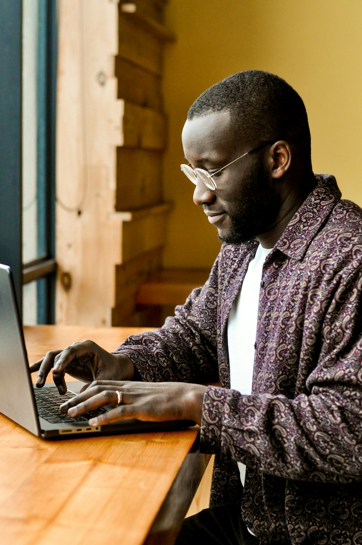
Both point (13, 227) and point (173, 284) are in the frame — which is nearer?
point (13, 227)

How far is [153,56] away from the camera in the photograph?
3.03m

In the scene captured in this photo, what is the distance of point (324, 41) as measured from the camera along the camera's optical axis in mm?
3072

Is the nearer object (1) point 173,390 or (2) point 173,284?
(1) point 173,390

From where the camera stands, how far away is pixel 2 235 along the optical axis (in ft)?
7.16

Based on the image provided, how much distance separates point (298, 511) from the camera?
104 cm

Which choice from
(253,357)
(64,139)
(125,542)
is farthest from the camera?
(64,139)

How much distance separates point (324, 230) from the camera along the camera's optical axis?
1.11 metres

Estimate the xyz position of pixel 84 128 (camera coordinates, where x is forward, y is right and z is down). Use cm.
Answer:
(262, -41, -61)

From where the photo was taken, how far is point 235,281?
1.38m

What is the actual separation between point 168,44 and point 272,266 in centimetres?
236

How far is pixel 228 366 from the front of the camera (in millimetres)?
1354

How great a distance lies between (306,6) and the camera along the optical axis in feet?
10.1

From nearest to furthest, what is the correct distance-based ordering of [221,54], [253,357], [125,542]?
[125,542] → [253,357] → [221,54]

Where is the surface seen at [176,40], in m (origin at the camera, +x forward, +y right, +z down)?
(3.19, -0.03, -1.21)

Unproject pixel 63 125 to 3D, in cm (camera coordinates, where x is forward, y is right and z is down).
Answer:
(265, -51, -63)

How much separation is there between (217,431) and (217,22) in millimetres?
2652

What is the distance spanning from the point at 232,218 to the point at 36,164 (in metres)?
1.67

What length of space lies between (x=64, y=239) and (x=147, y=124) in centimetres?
69

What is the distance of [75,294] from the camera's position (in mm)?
2748

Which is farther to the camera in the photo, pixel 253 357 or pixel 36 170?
pixel 36 170

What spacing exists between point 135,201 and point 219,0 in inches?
45.8

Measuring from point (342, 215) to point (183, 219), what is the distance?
2246 millimetres
